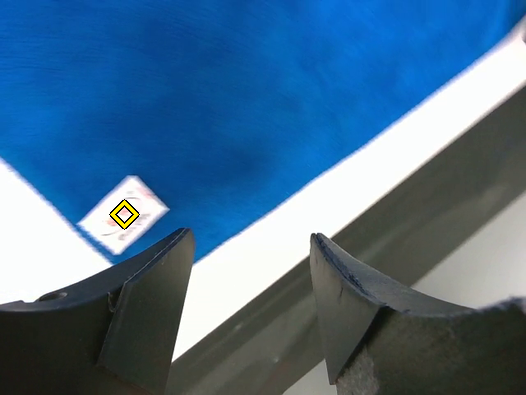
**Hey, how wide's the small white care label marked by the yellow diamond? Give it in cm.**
~3.8 centimetres.

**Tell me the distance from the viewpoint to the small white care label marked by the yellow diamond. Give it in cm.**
~16.6 centimetres.

